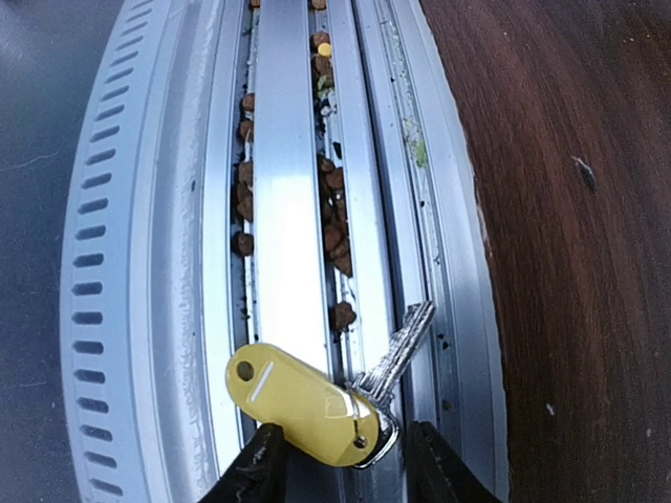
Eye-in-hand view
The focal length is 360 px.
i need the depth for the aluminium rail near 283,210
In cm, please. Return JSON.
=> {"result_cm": 10.9}
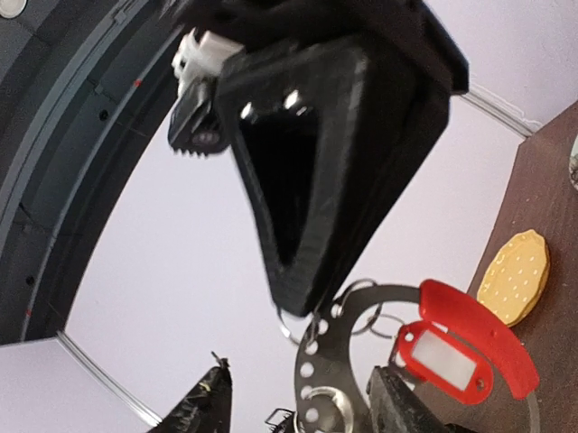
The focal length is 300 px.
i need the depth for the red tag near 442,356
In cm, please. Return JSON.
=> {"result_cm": 9.9}
